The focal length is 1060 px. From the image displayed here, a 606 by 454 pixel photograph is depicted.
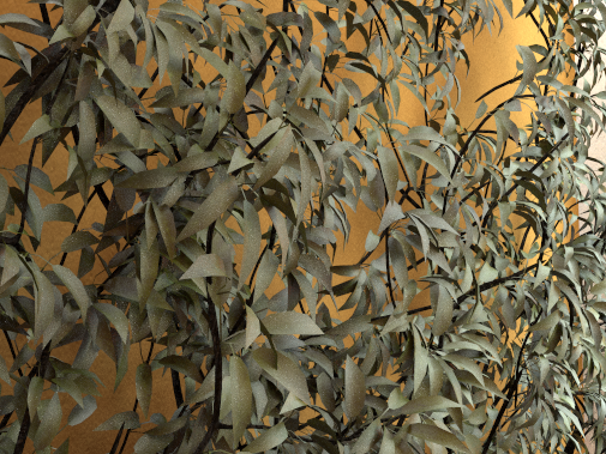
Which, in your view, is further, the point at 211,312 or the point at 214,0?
the point at 214,0

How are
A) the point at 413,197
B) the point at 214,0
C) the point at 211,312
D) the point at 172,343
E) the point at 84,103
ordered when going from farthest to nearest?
the point at 413,197, the point at 214,0, the point at 172,343, the point at 84,103, the point at 211,312

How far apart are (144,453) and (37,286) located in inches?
12.4

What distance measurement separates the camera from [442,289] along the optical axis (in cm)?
143

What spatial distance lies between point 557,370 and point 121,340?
0.80 m

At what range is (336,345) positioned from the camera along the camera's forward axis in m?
1.60

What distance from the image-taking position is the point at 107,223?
126 centimetres

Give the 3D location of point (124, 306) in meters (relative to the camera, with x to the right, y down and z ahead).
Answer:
(-0.21, 0.09, 1.26)

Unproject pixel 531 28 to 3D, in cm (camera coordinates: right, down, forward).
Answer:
(59, -52, 276)

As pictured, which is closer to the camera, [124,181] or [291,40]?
[124,181]

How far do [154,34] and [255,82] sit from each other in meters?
0.18

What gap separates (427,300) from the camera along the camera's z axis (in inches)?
91.9

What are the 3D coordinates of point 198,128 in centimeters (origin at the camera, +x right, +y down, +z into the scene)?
(-13, -13, 135)

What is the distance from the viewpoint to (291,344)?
4.54 feet

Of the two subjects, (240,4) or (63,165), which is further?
(63,165)

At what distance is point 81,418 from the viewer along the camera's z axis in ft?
4.48

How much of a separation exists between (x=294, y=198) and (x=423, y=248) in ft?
0.59

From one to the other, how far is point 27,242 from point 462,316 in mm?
642

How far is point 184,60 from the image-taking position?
136cm

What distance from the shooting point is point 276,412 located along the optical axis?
1.41 meters

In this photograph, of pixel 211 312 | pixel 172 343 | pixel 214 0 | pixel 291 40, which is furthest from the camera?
pixel 214 0

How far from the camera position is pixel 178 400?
1.58 metres

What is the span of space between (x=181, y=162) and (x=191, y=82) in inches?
6.2
